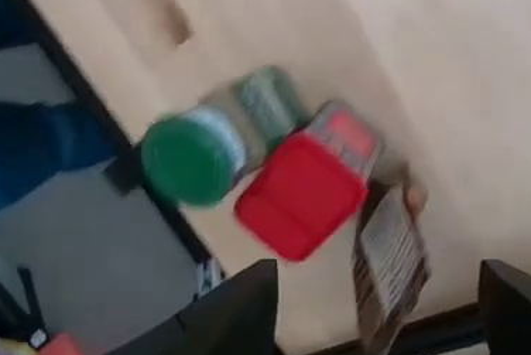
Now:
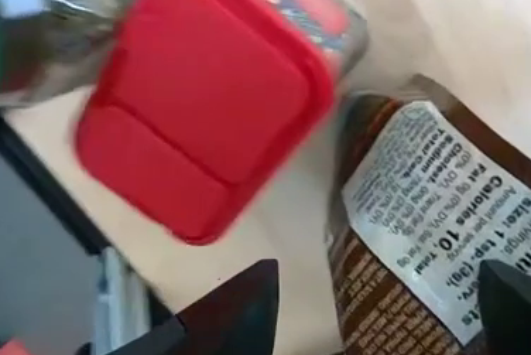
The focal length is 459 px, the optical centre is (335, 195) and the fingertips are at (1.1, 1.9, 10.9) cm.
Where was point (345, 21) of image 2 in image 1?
[372, 145]
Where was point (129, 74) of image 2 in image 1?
[268, 183]
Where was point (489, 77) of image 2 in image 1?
[459, 170]
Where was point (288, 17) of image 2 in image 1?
[345, 161]
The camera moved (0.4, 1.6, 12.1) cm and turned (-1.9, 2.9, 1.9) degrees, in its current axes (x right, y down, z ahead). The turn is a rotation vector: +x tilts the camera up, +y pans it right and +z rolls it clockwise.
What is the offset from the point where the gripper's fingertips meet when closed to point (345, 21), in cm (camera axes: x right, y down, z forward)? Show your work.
In image 1: (372, 145)
Lens distortion: small
Corrected for the turn = (372, 145) rotated by (1.9, -2.9, -1.9) degrees = (347, 129)
Shift in y = 129 - 21 = 108 px
Pixels from centre = 129 - 195 = -66 px
Depth = (focal length · move down - pixels from centre · move ahead) / shift = (459 · 1.6 - (-66) · 12.1) / 108 = (734.4 - (-798.6)) / 108 = 1533 / 108 = 14.2 cm
Right of the camera = (x - centre x) · depth / focal length = (345 - 335) · 14.2 / 459 = 0.3 cm
Down from the camera = (y - centre y) · depth / focal length = (21 - 195) · 14.2 / 459 = -5.4 cm
From the fingertips = (right, down, depth) - fingertips = (0.3, -5.4, 14.2) - (1.1, 1.9, 10.9) = (-0.8, -7.3, 3.3) cm
Would the fingertips close on that exact spot? no
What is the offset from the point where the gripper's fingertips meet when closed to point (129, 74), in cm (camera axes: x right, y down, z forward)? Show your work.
In image 1: (268, 183)
Lens distortion: small
Corrected for the turn = (268, 183) rotated by (1.9, -2.9, -1.9) degrees = (243, 170)
Shift in x = 243 - 129 = 114 px
Pixels from centre = 243 - 335 = -92 px
Depth = (focal length · move right - pixels from centre · move ahead) / shift = (459 · 0.4 - (-92) · 12.1) / 114 = (183.6 - (-1113.2)) / 114 = 1296.8 / 114 = 11.4 cm
Right of the camera = (x - centre x) · depth / focal length = (129 - 335) · 11.4 / 459 = -5.1 cm
Down from the camera = (y - centre y) · depth / focal length = (74 - 195) · 11.4 / 459 = -3.0 cm
From the fingertips = (right, down, depth) - fingertips = (-5.1, -3.0, 11.4) - (1.1, 1.9, 10.9) = (-6.2, -4.9, 0.5) cm
Would the fingertips close on that exact spot? no
